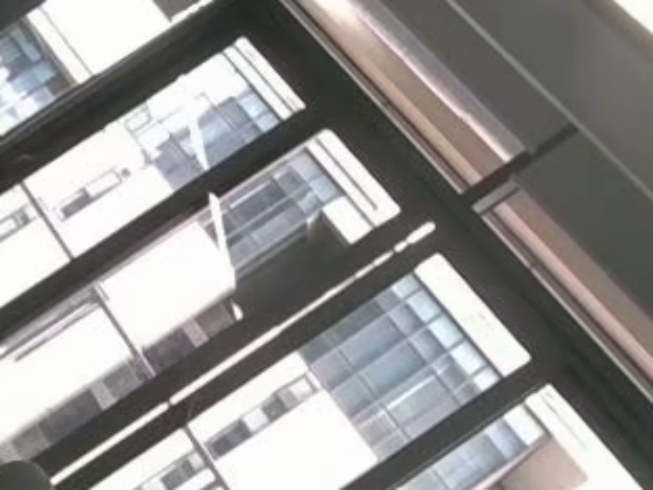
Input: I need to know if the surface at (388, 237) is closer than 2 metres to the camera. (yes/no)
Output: No
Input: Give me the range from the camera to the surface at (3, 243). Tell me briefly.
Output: 3.34 metres from the camera.
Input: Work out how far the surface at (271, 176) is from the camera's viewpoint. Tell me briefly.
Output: Maybe 3.41 metres.
